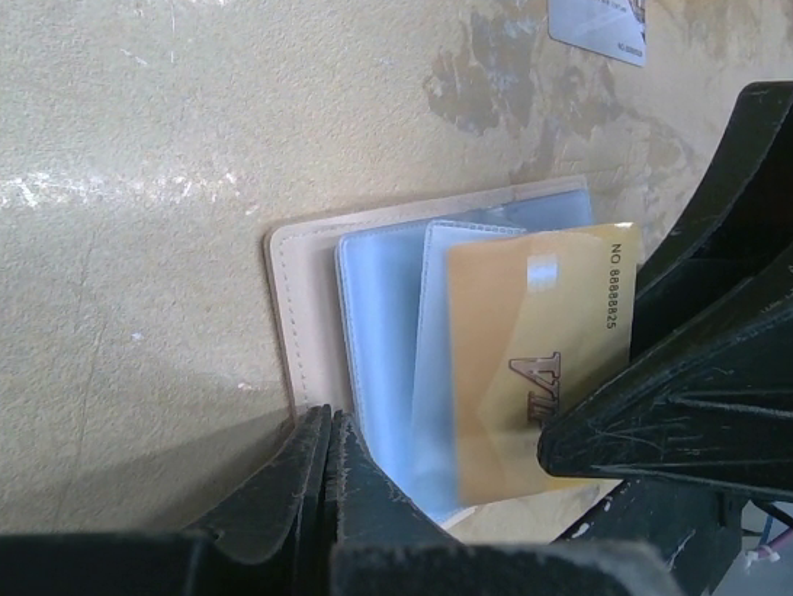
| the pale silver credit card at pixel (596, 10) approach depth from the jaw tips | 176 millimeters |
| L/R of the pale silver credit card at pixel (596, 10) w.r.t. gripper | Right |
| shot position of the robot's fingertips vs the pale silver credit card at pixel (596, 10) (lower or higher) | Lower |
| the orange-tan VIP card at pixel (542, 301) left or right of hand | Right |
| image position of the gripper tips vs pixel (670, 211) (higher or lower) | Lower |
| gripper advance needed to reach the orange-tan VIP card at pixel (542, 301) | 23 millimeters |
